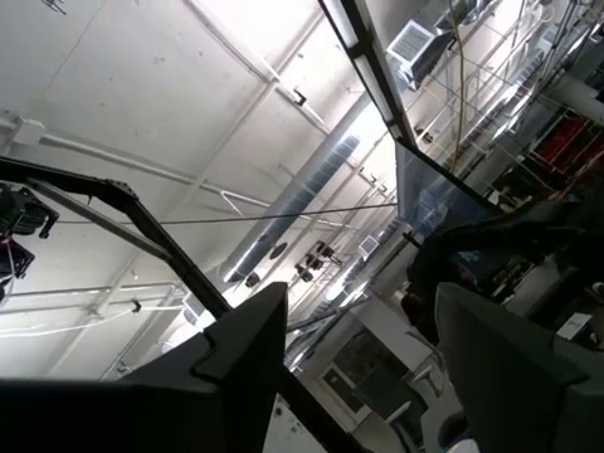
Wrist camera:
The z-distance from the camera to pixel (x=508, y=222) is 55.5 centimetres.
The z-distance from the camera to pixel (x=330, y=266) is 538.0 centimetres.
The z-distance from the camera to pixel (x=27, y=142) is 217.6 centimetres.
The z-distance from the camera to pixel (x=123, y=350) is 422.2 centimetres.
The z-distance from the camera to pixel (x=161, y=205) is 330.9 centimetres.
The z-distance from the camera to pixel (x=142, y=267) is 362.0 centimetres.
